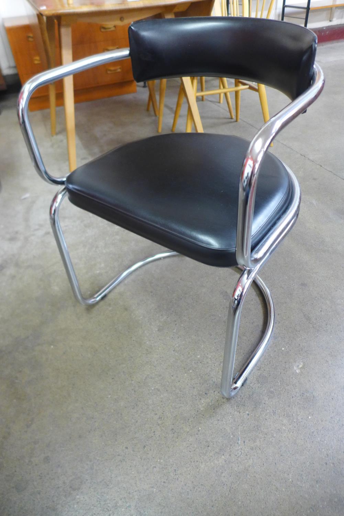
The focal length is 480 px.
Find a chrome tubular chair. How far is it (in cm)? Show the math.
Position in the image: (198, 167)
Edges: (217, 19), (222, 391)
Size in the image = √((222 - 217)² + (391 - 19)²) = 372 px
Actual size ≈ 79.6 cm
Distance from the camera = focal length · actual size / size in the image = 480 · 79.6 / 372 = 102.7 cm
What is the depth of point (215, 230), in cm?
89.2
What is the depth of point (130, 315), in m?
1.38
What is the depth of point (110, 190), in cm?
101.4
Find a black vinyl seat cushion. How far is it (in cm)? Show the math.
Position in the image: (181, 192)
Edges: (67, 181), (290, 203)
Size in the image = √((290 - 67)² + (203 - 181)²) = 224 px
Actual size ≈ 47.1 cm
Distance from the camera = focal length · actual size / size in the image = 480 · 47.1 / 224 = 100.9 cm
